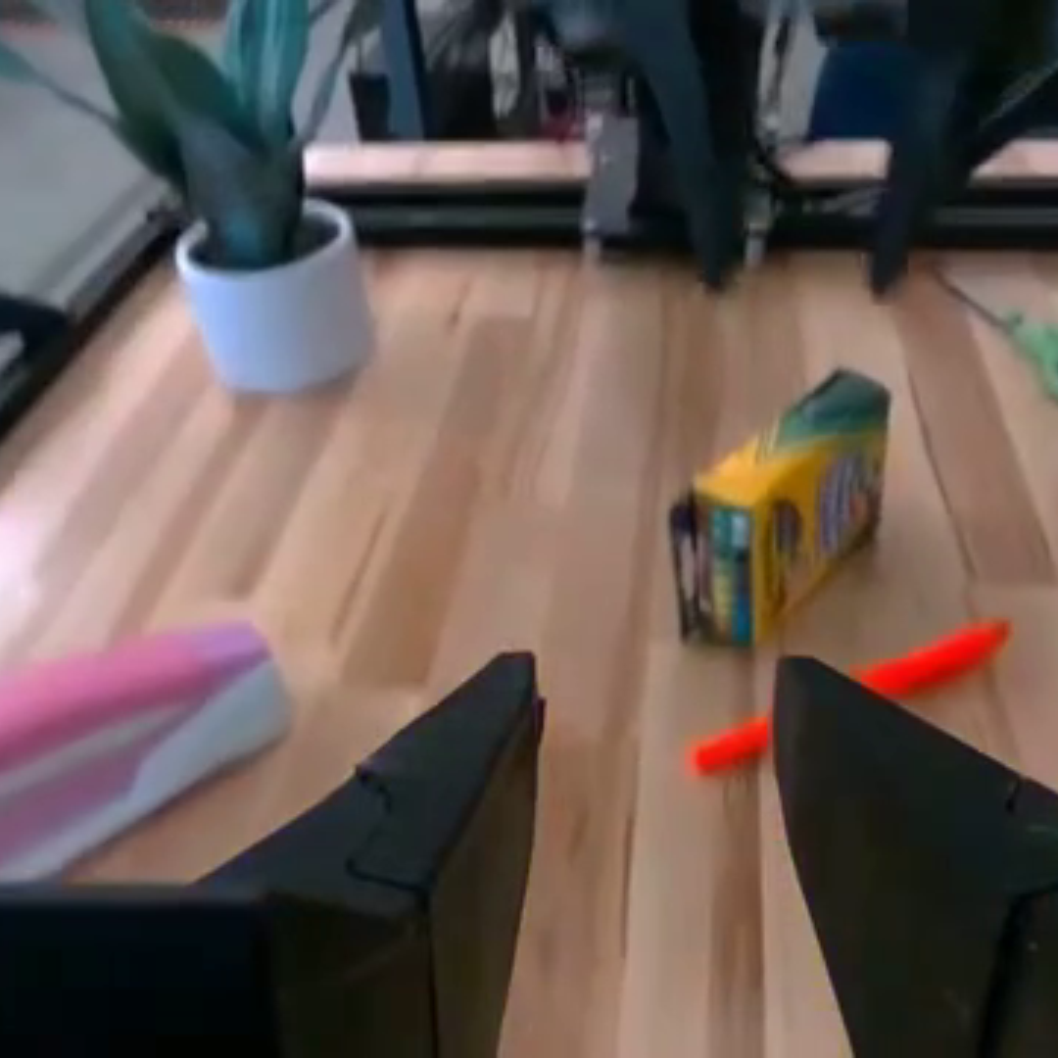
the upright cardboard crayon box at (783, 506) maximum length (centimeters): 12.6
